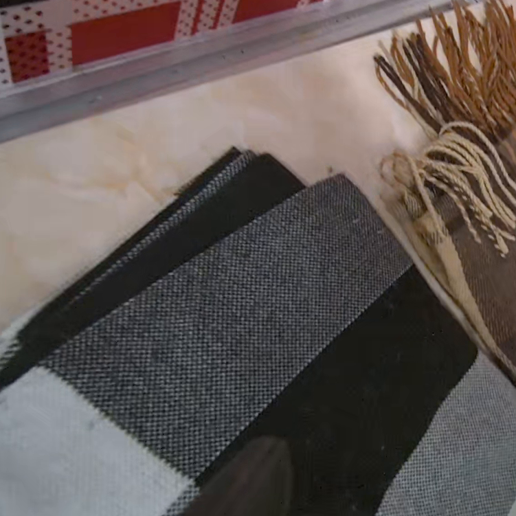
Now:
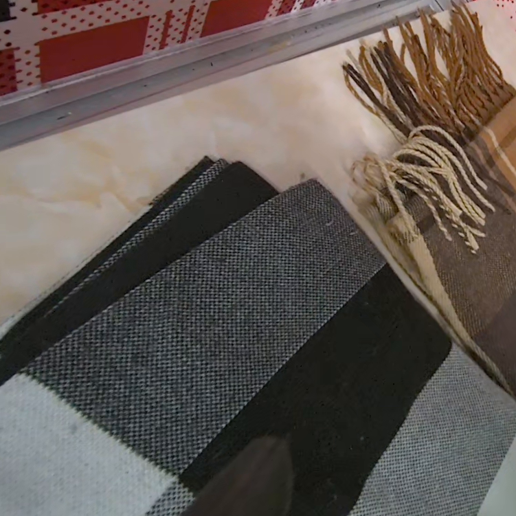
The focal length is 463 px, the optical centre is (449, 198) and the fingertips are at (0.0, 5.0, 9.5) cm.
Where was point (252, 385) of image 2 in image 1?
[272, 387]
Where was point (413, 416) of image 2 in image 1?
[436, 426]
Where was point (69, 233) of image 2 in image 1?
[94, 221]
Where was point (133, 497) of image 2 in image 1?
[149, 500]
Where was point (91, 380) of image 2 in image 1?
[109, 375]
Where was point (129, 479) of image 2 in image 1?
[145, 480]
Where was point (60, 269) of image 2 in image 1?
[83, 259]
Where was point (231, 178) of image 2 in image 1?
[258, 170]
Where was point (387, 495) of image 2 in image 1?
[407, 508]
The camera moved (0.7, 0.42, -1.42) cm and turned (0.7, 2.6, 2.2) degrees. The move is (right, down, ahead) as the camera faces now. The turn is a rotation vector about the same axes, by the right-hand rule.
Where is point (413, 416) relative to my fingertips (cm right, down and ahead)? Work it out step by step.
Match in image 1: (436, 426)
Lens distortion: small
Without the rotation = (436, 426) rotated by (-0.7, -2.6, -2.2) degrees = (424, 434)
Parallax in y = 434 - 416 = 18 px
Pixels from centre = 434 - 198 = 236 px
Depth = (focal length * move down - pixels from centre * move ahead) / parallax = (463 * 0.42 - 236 * (-1.42)) / 18 = (194.46 - (-335.12)) / 18 = 529.58 / 18 = 29.4 cm
Right of the camera ≈ -2.2 cm
Down from the camera ≈ 13.0 cm
From the fingertips = (right, down, depth) - fingertips = (-2.2, 13.0, 29.4) - (0.0, 5.0, 9.5) = (-2.2, 8.0, 19.9) cm
Between the fingers? no
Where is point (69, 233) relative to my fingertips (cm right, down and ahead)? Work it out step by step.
Match in image 1: (94, 221)
Lens distortion: small
Without the rotation = (94, 221) rotated by (-0.7, -2.6, -2.2) degrees = (60, 242)
Parallax in x = 60 - 69 = -9 px, too small to triangulate
Depth ≈ 24.2 cm
Right of the camera ≈ -20.0 cm
Down from the camera ≈ 1.7 cm
From the fingertips = (right, down, depth) - fingertips = (-20.0, 1.7, 24.2) - (0.0, 5.0, 9.5) = (-20.0, -3.3, 14.7) cm
Between the fingers? no
